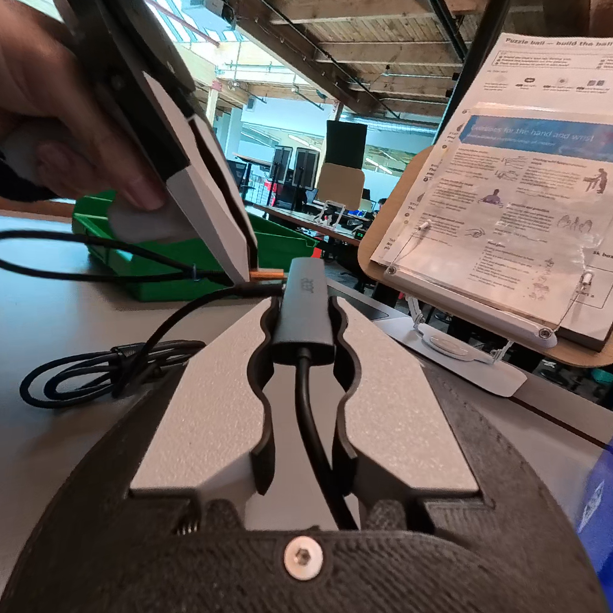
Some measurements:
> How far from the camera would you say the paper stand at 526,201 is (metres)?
Maybe 0.435 m.
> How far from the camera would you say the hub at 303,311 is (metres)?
About 0.128 m.
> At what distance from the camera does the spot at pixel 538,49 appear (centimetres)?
52.9 cm.
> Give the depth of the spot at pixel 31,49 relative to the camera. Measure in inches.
The depth is 5.6 in.
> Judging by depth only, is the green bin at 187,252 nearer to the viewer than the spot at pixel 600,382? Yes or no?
yes
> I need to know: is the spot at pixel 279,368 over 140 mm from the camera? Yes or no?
yes
